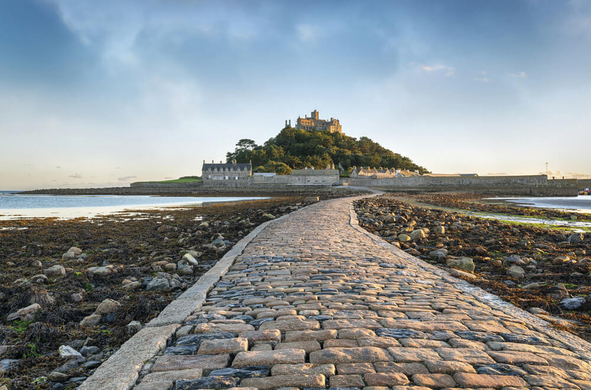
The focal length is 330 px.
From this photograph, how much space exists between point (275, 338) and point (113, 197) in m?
55.3

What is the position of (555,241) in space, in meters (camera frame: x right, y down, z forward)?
(7.72, 1.39, 9.70)

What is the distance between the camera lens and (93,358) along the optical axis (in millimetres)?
3119

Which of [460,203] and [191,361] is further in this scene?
[460,203]

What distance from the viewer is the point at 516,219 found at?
15.9 m

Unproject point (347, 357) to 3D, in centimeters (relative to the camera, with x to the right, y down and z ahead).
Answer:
(39, 123, 247)

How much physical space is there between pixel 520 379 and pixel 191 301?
324 centimetres

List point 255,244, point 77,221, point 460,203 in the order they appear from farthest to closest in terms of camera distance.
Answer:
point 460,203 > point 77,221 > point 255,244

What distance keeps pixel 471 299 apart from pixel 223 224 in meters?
10.5

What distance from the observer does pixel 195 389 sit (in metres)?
2.12

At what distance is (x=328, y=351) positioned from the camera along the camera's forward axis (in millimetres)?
2555

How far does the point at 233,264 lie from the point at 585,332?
16.2 feet

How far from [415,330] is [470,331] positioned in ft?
1.73

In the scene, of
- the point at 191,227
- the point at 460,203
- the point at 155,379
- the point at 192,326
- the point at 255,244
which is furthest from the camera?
the point at 460,203

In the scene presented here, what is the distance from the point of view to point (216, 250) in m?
8.23

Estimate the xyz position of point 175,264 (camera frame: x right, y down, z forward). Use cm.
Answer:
(-254, 147, 692)

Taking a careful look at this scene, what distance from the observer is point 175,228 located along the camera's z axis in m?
13.2

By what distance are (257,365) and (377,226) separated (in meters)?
9.76

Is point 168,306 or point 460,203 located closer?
point 168,306

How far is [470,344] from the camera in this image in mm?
2734

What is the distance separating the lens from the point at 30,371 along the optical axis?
9.52 feet

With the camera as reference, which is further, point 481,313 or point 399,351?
point 481,313

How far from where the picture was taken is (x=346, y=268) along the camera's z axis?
18.0ft
